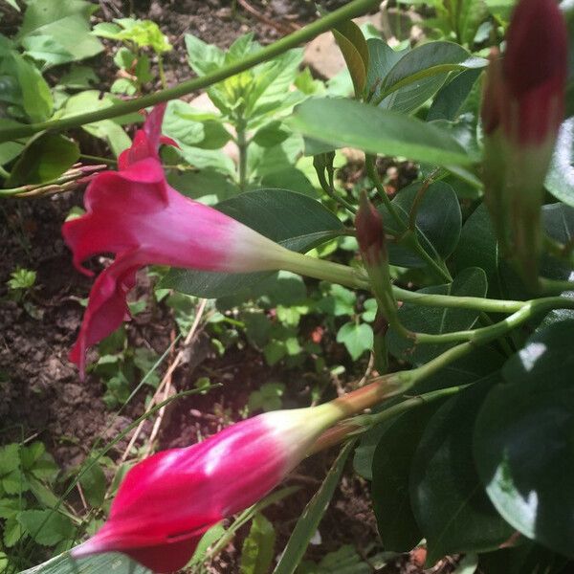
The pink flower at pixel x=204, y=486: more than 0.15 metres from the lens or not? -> yep
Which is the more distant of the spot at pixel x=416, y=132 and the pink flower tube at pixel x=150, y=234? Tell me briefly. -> the pink flower tube at pixel x=150, y=234
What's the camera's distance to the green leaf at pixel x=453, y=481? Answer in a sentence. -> The camera is 0.23 metres from the green leaf at pixel x=453, y=481.
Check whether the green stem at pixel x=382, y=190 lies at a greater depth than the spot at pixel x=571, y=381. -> yep
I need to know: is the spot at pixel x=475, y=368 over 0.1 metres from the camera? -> yep
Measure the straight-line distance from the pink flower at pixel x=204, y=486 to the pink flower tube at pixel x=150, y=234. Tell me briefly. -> ~0.05 metres
